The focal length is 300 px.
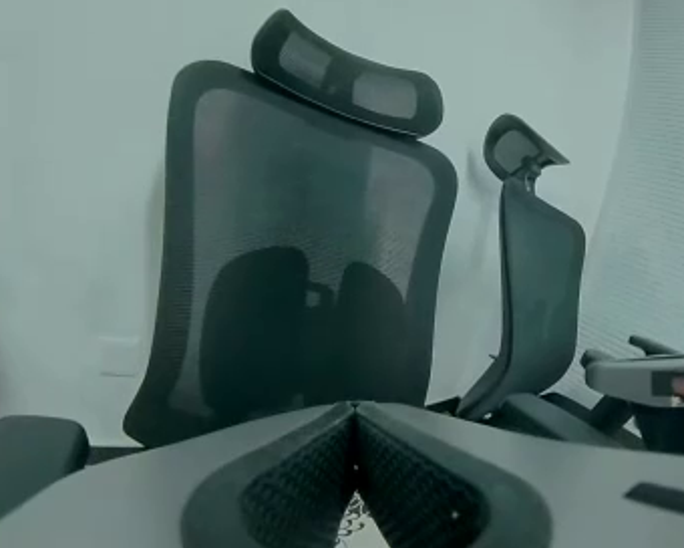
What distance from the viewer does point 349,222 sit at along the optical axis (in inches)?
17.90

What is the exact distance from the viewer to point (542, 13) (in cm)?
76.1

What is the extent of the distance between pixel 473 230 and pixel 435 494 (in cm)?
98.7

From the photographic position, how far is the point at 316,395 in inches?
17.55

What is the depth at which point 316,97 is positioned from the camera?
1.460ft

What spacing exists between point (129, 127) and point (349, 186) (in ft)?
1.306

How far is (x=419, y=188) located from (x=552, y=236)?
19.99 inches

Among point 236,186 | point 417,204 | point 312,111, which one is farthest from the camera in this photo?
point 417,204

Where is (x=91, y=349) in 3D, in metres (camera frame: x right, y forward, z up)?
(-0.521, 0.529, -0.164)

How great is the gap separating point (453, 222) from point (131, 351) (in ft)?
3.000

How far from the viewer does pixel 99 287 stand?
0.501 metres

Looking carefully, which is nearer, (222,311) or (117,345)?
(222,311)

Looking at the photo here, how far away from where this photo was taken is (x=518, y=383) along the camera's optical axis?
64.5cm

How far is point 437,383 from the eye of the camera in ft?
3.769

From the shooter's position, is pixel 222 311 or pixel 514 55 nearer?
pixel 222 311

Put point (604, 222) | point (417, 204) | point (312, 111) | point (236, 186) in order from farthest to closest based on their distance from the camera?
point (604, 222) → point (417, 204) → point (312, 111) → point (236, 186)

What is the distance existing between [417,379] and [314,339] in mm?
212

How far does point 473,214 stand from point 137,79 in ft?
3.105

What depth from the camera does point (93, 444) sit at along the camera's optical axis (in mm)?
587

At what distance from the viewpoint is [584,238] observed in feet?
2.745

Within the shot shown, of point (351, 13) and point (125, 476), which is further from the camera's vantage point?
point (351, 13)

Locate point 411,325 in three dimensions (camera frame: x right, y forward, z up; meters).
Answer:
(0.116, 0.501, -0.087)

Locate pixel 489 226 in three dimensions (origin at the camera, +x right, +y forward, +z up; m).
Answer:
(0.509, 0.976, 0.160)
